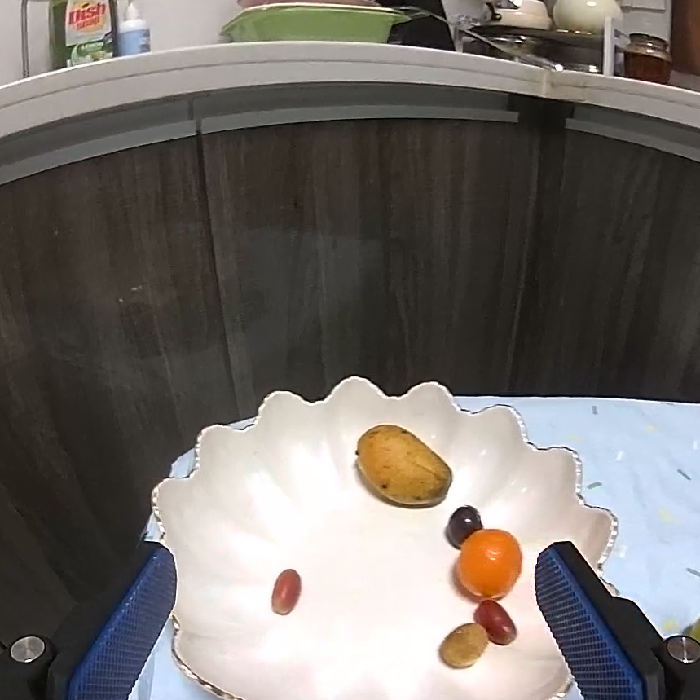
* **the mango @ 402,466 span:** 76 mm
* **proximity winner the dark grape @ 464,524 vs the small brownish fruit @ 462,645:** the small brownish fruit
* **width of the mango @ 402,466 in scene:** 52 mm
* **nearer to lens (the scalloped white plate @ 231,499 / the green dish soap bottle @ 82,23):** the scalloped white plate
